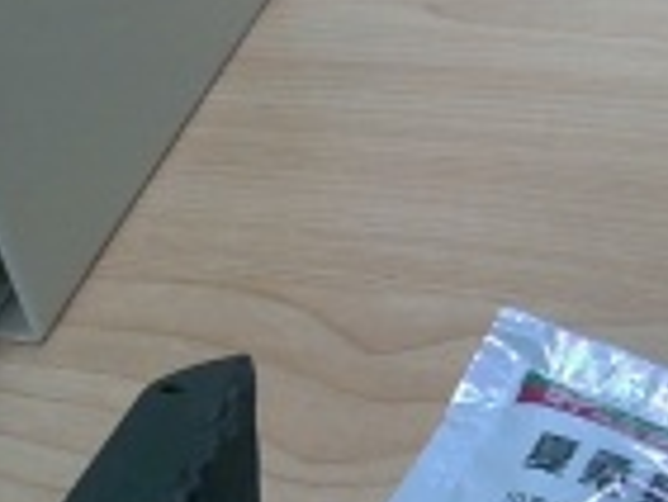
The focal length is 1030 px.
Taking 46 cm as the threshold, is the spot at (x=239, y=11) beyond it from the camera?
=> No.
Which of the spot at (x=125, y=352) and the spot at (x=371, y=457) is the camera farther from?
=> The spot at (x=125, y=352).
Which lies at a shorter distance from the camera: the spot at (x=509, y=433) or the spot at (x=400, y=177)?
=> The spot at (x=509, y=433).
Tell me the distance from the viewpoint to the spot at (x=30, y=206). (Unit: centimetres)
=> 21 cm.
